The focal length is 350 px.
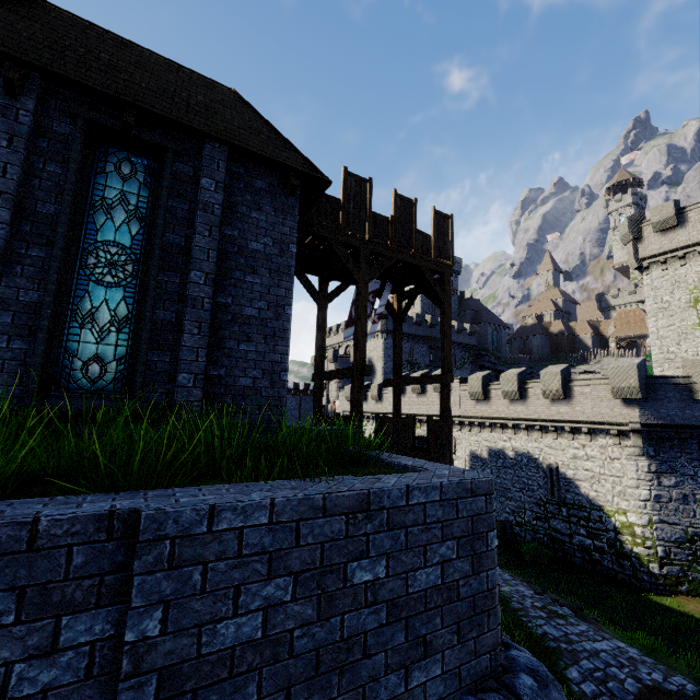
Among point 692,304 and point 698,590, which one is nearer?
point 698,590

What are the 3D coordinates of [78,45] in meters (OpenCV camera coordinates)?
(-5.38, -6.03, 6.93)

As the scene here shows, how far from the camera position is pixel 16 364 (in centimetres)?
534

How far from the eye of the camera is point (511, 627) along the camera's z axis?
8773 millimetres

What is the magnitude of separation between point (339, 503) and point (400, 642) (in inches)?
54.0

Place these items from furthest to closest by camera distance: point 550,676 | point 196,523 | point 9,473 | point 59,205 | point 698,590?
point 698,590
point 59,205
point 550,676
point 9,473
point 196,523

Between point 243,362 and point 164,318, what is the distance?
5.51 feet

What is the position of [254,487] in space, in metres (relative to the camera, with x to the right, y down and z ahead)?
(-0.81, 1.16, 2.96)

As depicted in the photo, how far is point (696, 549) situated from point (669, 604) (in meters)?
3.19

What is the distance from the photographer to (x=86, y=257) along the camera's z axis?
20.2 feet

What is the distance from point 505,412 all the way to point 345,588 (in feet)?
84.0

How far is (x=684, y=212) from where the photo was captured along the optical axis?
24031 mm

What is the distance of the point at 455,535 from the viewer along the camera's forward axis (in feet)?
11.5

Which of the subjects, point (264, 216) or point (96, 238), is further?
point (264, 216)

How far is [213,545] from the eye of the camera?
2391 mm

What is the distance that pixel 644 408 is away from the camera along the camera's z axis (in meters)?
18.8

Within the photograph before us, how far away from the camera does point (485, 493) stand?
3.79 metres

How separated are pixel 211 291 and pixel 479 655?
6577mm

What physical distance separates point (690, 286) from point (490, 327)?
4010 centimetres

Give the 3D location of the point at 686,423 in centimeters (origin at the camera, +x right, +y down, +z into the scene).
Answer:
(1752, 385, 1823)

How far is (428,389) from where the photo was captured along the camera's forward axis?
32750 mm

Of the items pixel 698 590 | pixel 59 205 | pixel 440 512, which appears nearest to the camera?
pixel 440 512

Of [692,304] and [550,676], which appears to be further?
[692,304]
